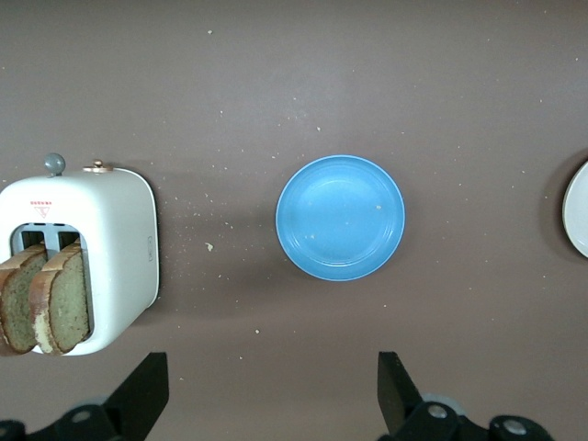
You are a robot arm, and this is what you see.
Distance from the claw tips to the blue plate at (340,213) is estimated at 41.5 cm.
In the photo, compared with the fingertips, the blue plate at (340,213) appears higher.
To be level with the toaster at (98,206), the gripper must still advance 25.3 cm.
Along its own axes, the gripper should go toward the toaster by 22.0 cm left and 6.1 cm up.
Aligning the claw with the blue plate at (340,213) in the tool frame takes 7.8 cm right and 4.4 cm up.
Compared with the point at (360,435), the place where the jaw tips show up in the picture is higher.
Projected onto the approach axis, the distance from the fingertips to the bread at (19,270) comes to 21.1 cm.
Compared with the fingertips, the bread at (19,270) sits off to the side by 28.5 cm left.
